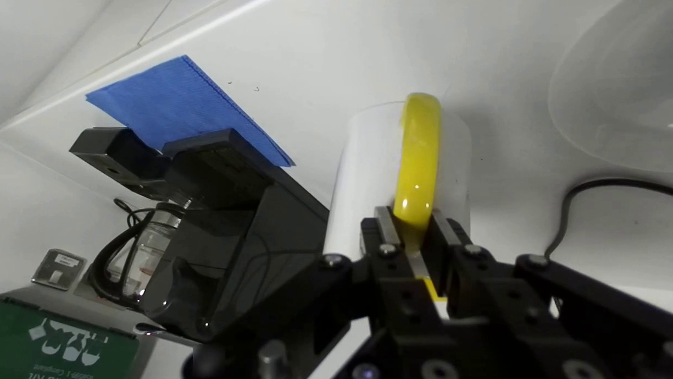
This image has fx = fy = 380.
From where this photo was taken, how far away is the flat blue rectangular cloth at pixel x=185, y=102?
0.456 metres
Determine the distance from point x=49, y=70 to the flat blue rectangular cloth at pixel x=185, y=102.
0.720 metres
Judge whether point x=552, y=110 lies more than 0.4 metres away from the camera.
no
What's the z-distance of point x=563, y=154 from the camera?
0.346 metres
